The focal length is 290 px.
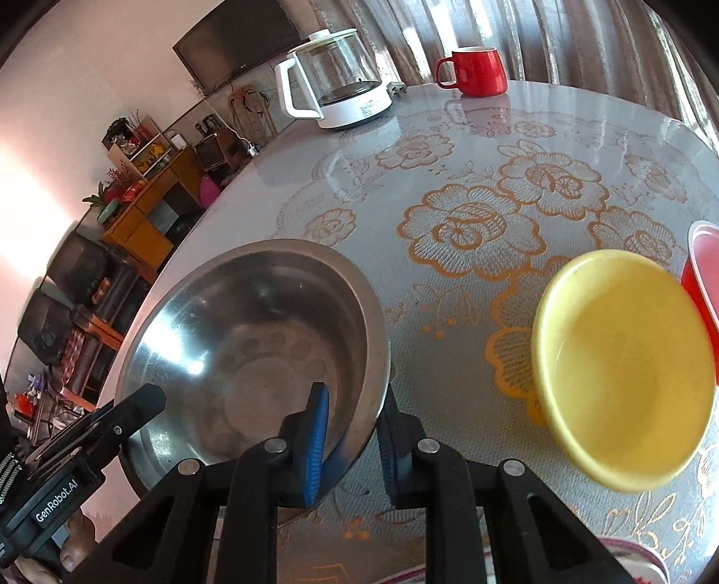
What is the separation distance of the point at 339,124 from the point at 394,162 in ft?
0.582

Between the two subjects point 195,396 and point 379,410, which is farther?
point 195,396

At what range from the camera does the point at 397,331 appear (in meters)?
0.175

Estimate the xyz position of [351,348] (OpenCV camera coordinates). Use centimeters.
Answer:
(-0.4, 2.9, 14.6)

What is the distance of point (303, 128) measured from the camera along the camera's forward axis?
0.516 m

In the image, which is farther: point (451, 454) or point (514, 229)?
point (514, 229)

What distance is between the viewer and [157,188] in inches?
78.16

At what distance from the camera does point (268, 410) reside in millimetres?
159

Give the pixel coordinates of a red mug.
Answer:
(475, 71)

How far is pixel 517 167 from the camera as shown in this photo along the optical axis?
9.10 inches

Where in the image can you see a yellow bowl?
[621,367]

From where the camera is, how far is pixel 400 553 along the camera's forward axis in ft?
0.312

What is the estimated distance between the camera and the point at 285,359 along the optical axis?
0.175 metres

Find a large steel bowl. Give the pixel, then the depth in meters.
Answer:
(246, 344), 0.185 meters

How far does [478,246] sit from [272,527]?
0.200m

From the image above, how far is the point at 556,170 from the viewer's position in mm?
213

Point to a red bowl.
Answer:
[709,298]

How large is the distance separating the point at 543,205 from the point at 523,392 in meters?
0.157

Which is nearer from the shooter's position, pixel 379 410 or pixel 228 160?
pixel 379 410

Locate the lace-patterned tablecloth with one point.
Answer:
(519, 200)

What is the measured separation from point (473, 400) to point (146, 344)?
20.9 centimetres

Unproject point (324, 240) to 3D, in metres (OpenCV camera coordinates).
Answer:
(-0.032, -0.047, 0.256)
